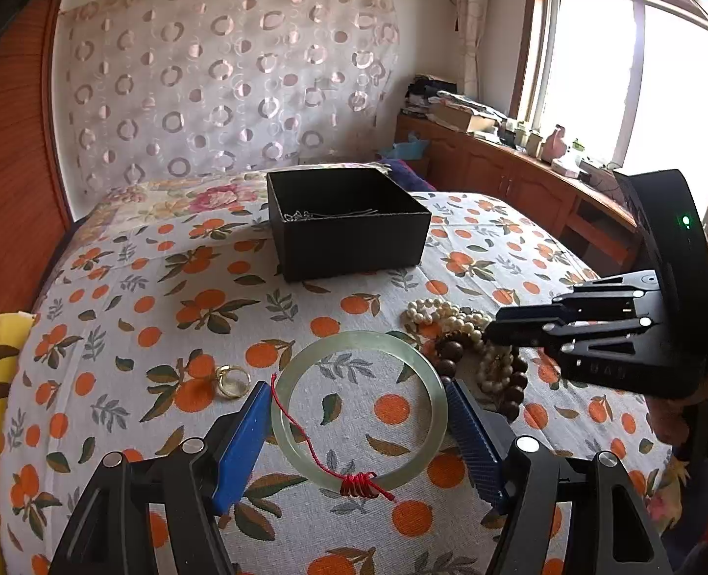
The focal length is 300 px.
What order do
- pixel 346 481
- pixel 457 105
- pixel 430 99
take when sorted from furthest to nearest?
pixel 430 99
pixel 457 105
pixel 346 481

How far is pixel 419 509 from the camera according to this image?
0.119m

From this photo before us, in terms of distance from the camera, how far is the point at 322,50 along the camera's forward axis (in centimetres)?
153.1

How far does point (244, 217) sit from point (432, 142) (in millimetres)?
1821

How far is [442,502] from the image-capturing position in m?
0.121

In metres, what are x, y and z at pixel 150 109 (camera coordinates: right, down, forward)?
(-1.275, -1.143, 1.320)

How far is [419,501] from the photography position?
0.122m

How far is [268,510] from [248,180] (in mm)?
1252

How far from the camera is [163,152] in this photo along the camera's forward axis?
1537 millimetres

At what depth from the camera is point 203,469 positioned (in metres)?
0.061

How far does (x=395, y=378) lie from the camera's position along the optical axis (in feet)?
0.600

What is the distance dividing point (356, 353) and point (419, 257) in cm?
12.1

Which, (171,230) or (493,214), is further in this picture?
(493,214)

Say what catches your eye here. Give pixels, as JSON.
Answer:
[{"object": "red cord", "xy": [359, 484]}]

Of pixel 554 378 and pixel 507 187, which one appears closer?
pixel 554 378

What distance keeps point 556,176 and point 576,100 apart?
0.813m

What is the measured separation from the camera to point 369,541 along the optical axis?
10.4 cm

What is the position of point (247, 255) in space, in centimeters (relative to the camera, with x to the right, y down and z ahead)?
(-10.1, -3.1, 27.5)
